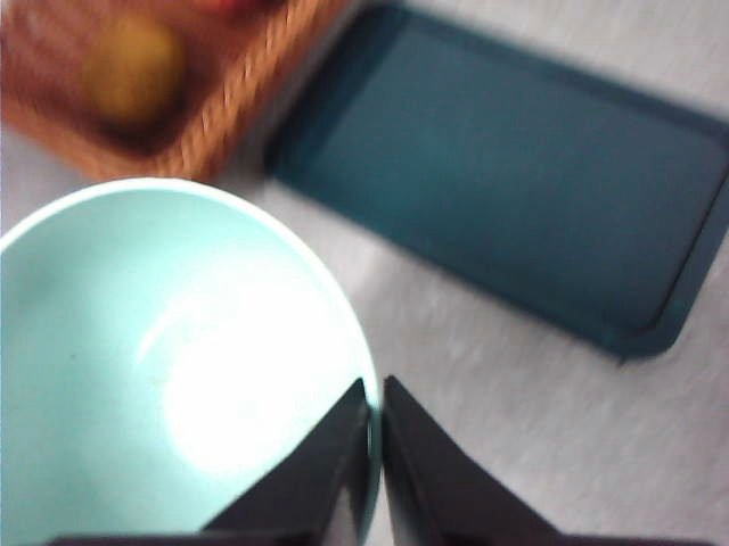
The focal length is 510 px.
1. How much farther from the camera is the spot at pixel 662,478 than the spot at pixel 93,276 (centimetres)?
10.3
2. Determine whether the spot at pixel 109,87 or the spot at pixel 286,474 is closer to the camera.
spot at pixel 286,474
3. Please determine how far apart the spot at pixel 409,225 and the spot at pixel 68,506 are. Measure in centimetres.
21.9
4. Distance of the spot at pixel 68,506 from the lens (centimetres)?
15.0
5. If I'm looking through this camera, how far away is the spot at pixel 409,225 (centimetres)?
31.2
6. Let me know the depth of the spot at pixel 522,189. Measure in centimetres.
31.0
